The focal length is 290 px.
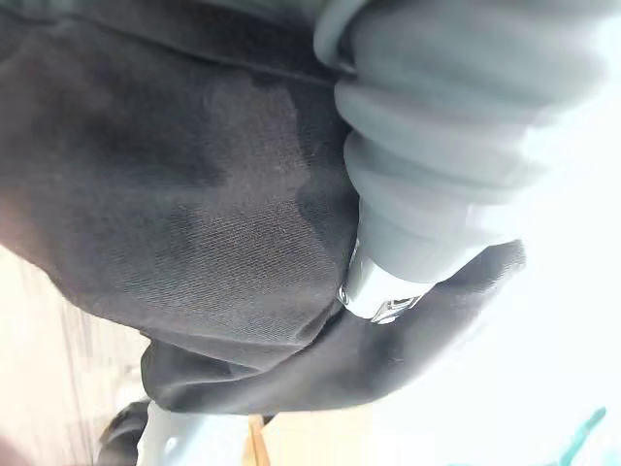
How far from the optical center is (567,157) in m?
0.07

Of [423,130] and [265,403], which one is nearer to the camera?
[423,130]

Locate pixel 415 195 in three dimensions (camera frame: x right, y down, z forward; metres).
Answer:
(0.026, -0.012, 0.078)

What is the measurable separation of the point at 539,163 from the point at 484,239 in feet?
0.07

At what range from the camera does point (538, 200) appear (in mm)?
73

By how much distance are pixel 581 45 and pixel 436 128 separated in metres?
0.03

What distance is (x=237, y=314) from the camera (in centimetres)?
8.4

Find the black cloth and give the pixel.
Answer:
(195, 205)

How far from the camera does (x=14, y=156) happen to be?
93 mm

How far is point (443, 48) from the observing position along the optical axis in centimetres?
5.7

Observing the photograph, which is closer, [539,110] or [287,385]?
[539,110]

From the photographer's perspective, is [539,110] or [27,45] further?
[27,45]

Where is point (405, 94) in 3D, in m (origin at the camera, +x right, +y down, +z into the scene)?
(0.020, -0.034, 0.068)

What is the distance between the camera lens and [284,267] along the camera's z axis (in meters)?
0.10

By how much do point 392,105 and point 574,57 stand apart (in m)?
0.03

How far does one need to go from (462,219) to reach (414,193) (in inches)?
0.55

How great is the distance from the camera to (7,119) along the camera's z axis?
8.7 centimetres

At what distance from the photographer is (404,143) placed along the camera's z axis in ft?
0.23
